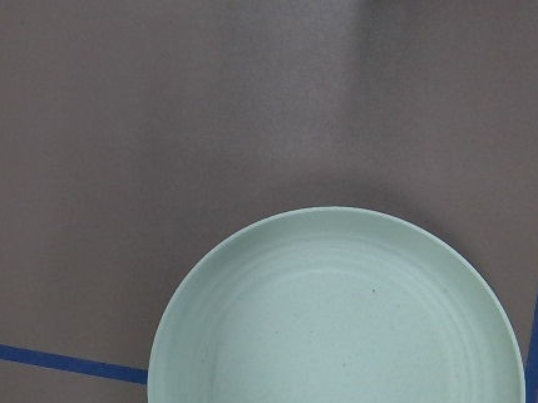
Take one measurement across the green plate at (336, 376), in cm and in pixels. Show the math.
Physical span: about 23.3 cm
Edge pixels: (148, 393), (523, 393)
Span in pixels = 523 - 148 = 375 px
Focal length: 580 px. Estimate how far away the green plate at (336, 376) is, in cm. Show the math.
Depth = focal length * physical span / span in pixels = 580 * 23.3 / 375 = 36.0 cm
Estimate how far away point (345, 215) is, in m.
0.370
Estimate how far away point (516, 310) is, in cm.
37.9
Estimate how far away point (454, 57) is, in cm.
38.7
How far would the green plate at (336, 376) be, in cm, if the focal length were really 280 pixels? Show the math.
Depth = focal length * physical span / span in pixels = 280 * 23.3 / 375 = 17.4 cm
